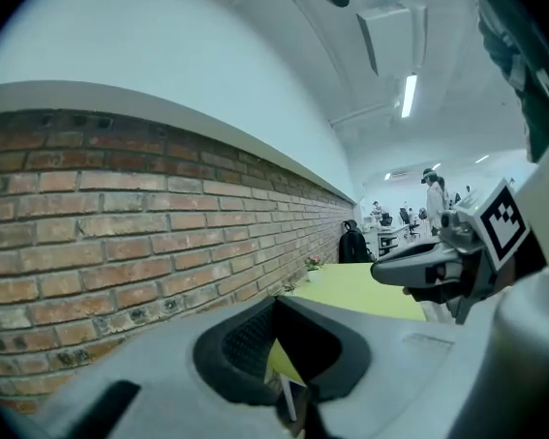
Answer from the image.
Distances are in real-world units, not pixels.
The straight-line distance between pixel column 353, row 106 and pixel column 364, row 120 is 0.72 m.
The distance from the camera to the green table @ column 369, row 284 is 0.60 m.
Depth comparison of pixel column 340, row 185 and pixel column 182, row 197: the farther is pixel column 340, row 185.
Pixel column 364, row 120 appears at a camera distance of 2.60 m.
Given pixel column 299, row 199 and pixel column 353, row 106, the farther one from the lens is pixel column 353, row 106.
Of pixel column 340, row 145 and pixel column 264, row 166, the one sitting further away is pixel column 340, row 145.
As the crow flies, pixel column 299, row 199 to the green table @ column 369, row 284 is 0.70 m.
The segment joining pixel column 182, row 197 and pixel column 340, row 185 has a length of 1.79 m.
